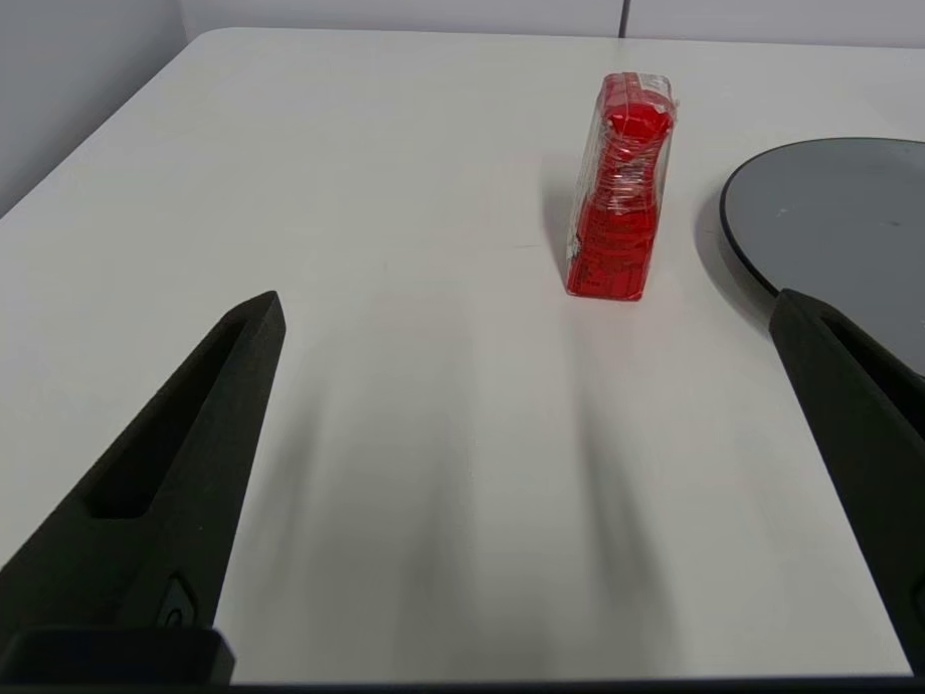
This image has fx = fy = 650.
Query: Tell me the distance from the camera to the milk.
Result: 26.0 centimetres
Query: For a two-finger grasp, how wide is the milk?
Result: 3.5 centimetres
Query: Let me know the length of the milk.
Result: 9.6 centimetres
